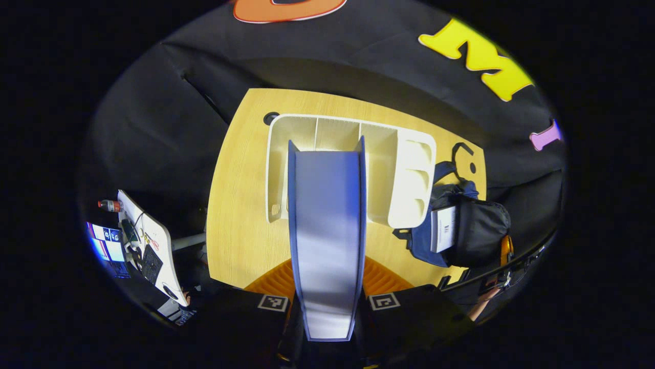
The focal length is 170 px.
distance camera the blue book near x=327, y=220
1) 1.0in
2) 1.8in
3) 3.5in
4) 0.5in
3) 3.5in

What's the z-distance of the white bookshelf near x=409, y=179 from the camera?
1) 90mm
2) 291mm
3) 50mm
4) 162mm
2) 291mm

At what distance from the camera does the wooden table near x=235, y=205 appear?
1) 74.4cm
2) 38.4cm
2) 38.4cm

